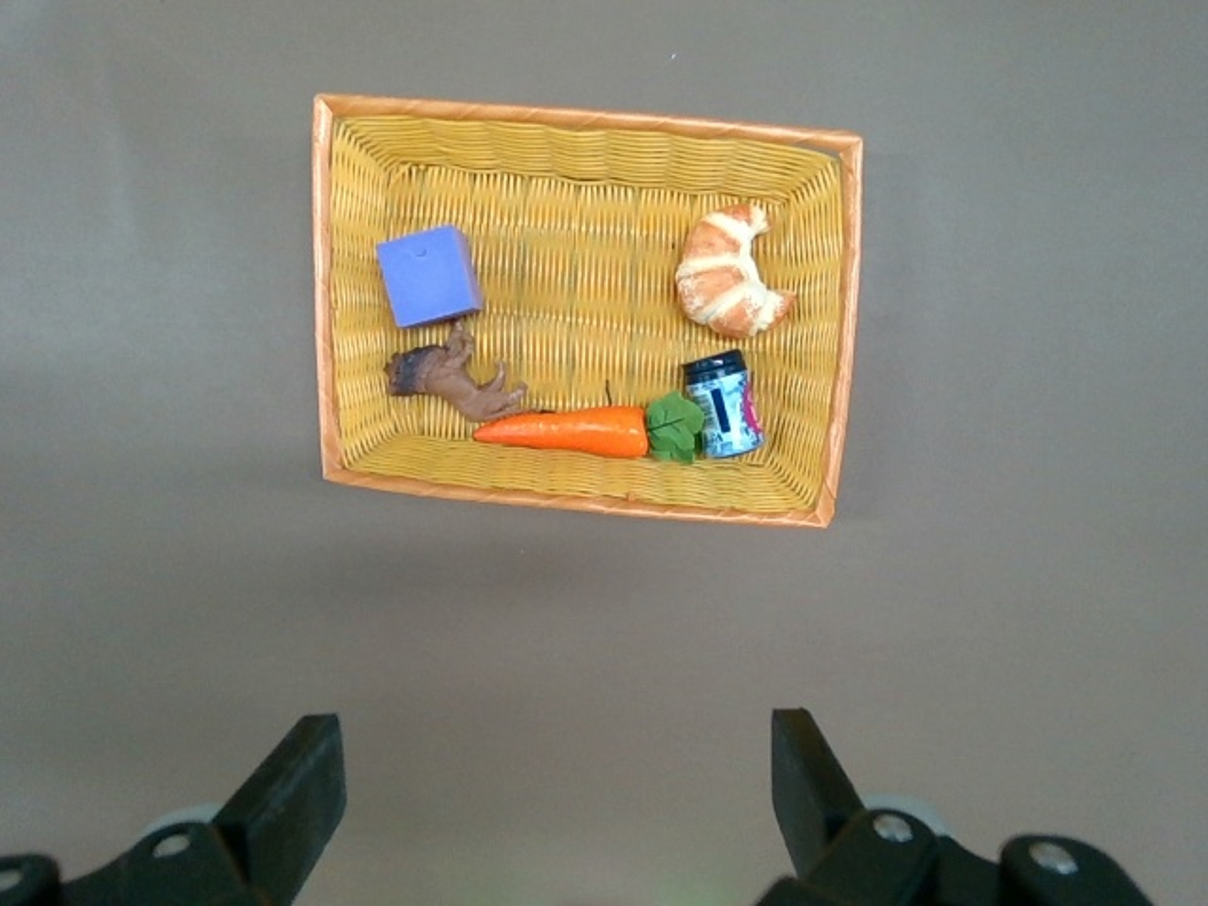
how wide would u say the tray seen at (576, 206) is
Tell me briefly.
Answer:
Side to side, the width of the tray seen at (576, 206) is about 400 mm.
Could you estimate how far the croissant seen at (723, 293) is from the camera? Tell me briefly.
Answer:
The z-distance from the camera to the croissant seen at (723, 293) is 550 mm.
